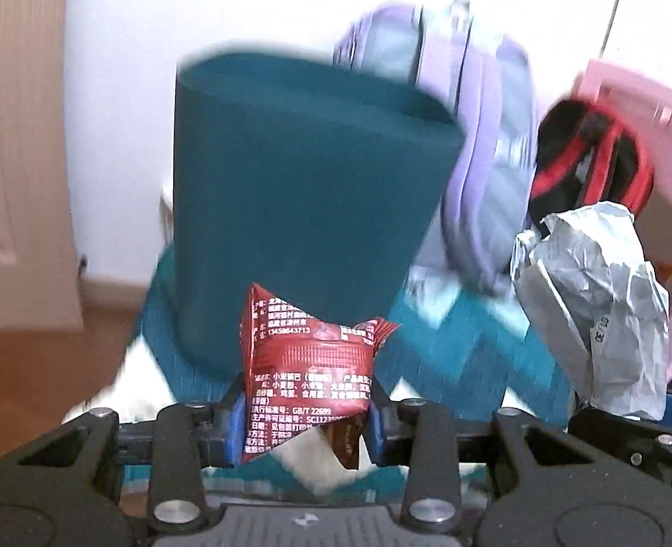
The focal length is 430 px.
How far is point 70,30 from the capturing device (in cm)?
56.7

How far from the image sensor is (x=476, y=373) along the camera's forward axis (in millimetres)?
508

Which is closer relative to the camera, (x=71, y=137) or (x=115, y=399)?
(x=115, y=399)

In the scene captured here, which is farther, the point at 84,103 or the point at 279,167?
the point at 84,103

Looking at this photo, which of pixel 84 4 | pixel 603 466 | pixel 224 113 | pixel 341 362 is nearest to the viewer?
pixel 603 466

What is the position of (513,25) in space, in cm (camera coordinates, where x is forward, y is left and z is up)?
(63.9, -32.3, 43.9)

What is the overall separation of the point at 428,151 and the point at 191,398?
30.4cm

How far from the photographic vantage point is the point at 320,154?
0.262 m

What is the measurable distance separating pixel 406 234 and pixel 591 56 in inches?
27.62

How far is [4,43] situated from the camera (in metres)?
0.459

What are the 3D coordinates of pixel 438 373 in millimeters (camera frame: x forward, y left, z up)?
(496, -122, -117)

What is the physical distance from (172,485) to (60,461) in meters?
0.029

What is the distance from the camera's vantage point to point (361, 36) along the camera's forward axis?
22.41 inches

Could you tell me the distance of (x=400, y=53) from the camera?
0.567 metres

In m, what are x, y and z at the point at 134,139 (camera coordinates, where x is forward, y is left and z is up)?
(0.717, 0.369, 0.250)

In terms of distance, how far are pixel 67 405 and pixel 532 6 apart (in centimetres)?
114.8

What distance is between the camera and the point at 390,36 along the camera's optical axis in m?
0.564

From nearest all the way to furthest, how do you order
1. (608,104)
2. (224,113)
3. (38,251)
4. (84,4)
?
(224,113) → (84,4) → (608,104) → (38,251)

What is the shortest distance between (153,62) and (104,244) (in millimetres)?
412

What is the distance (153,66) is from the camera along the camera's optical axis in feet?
2.108

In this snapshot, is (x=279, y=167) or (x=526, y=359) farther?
(x=526, y=359)

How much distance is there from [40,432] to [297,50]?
829mm

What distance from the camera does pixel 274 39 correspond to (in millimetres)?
642
